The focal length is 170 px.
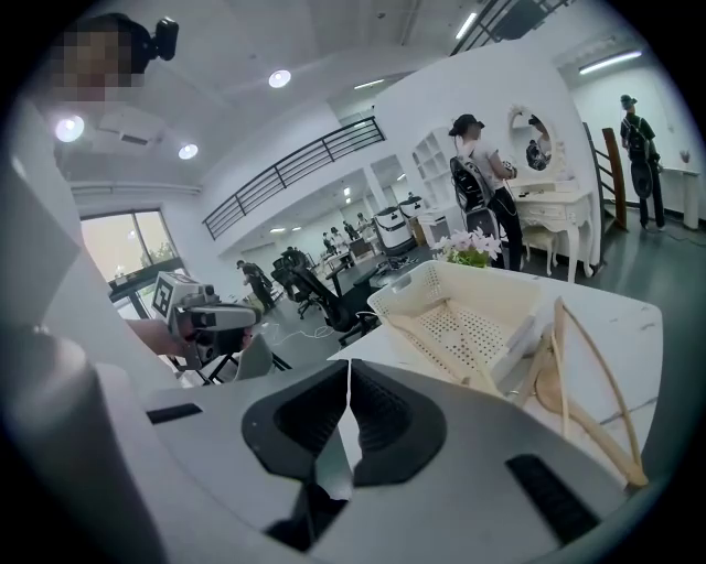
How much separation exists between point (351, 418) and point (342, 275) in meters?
4.140

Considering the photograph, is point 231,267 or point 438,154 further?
point 231,267

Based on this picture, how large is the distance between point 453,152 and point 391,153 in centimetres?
251.7

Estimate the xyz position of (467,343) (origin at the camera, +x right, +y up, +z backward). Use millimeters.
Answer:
(281, -156, -341)

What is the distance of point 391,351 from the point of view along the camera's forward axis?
1.490 ft

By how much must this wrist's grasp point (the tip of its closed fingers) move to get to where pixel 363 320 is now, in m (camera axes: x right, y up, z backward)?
(0.111, -0.298, -1.292)

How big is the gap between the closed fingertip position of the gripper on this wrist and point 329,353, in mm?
1851

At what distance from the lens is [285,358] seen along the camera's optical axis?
2017mm

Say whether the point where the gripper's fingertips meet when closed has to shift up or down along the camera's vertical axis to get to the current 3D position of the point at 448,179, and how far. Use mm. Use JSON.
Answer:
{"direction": "up", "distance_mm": 1627}

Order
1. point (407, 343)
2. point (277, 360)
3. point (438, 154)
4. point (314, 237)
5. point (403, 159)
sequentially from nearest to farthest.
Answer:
point (407, 343)
point (277, 360)
point (438, 154)
point (403, 159)
point (314, 237)

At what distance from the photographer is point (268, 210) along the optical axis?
4.226 metres

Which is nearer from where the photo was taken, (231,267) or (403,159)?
(403,159)

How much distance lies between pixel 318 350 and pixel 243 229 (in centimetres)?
439.7

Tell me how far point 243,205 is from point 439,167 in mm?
4981

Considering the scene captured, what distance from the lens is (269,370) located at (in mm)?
1066

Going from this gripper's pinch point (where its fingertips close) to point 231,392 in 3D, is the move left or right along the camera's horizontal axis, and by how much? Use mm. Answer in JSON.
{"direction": "left", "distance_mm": 45}

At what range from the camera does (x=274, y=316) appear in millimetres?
3865

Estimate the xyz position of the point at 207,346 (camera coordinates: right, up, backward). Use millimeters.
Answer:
(-240, -113, -216)

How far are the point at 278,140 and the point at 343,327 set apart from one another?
531.5 centimetres

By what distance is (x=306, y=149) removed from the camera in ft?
12.443

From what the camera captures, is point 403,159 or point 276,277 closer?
point 276,277

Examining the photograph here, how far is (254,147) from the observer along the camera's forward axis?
3637 millimetres

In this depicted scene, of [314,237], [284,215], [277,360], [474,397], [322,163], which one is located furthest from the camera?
[314,237]

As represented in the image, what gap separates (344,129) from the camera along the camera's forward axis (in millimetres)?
3618

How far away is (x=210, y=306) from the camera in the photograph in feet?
0.696

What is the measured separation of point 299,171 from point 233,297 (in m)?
4.253

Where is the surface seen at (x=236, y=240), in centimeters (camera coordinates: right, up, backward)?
(-349.6, 117.7, -441.8)
